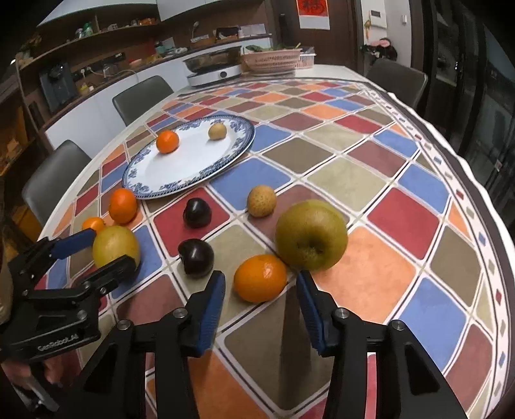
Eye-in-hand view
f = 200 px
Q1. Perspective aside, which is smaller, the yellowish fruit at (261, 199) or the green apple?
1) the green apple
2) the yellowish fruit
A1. 2

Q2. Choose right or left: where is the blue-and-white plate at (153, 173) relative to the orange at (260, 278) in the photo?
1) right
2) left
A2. 2

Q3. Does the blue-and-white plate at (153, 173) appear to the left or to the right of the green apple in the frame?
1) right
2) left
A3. 2

